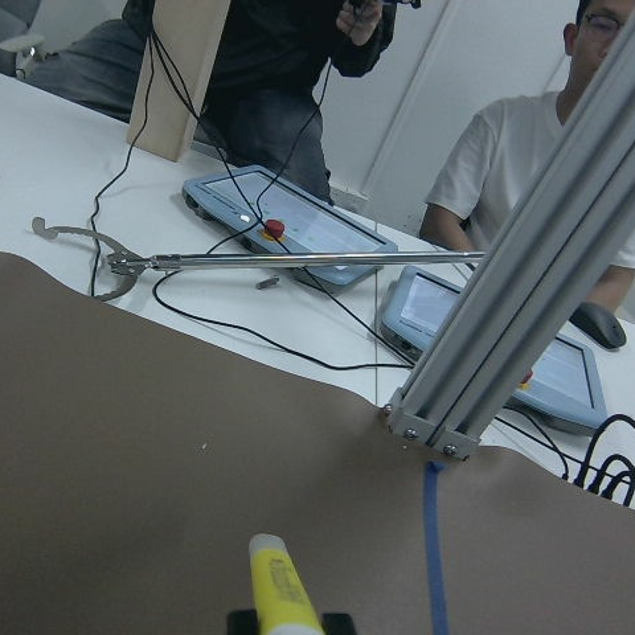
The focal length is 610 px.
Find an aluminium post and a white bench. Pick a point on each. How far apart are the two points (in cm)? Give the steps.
Aluminium post: at (539, 304), depth: about 40.0 cm
White bench: at (24, 147), depth: about 91.2 cm
Offset across the image: about 57.6 cm
Depth offset = 91.2 - 40.0 = 51.2 cm
Total distance = sqrt(offset across the image^2 + depth offset^2) = sqrt(57.6^2 + 51.2^2) = 77.1 cm
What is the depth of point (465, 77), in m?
2.136
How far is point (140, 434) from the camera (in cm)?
39.3
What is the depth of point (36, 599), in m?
0.289
